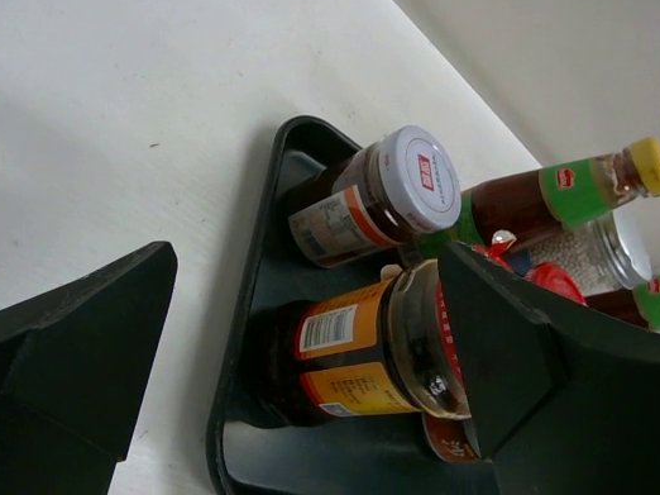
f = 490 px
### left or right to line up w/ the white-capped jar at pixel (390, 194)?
right

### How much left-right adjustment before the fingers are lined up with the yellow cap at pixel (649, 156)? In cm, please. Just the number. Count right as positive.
+18.5

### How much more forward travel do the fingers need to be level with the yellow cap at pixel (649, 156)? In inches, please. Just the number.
4.2

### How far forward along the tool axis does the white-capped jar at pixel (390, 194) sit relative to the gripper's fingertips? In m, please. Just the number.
0.084

